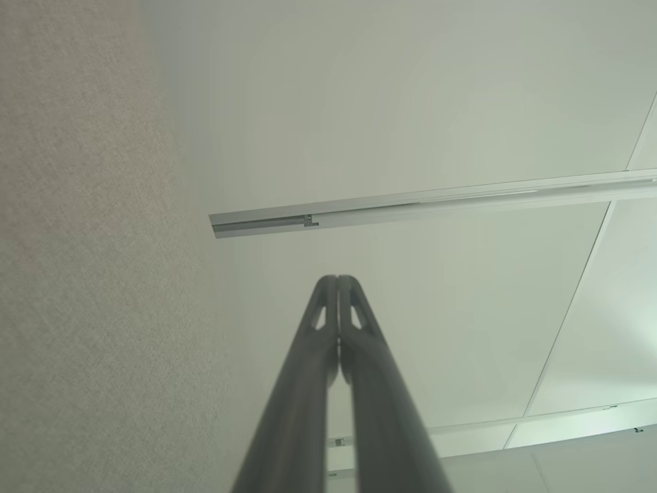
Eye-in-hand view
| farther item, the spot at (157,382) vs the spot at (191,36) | spot at (191,36) |
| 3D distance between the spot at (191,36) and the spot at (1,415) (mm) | 484 |
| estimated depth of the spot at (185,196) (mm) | 355 |
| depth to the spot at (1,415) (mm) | 142 |
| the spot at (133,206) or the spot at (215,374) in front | spot at (133,206) |
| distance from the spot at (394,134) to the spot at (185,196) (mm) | 310 |
